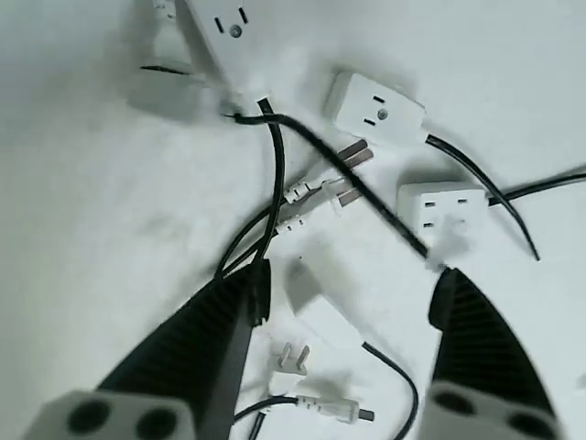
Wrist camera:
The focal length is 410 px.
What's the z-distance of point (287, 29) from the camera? 21.0 cm
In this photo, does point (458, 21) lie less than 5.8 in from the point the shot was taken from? no
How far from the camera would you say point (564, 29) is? 24.5 cm
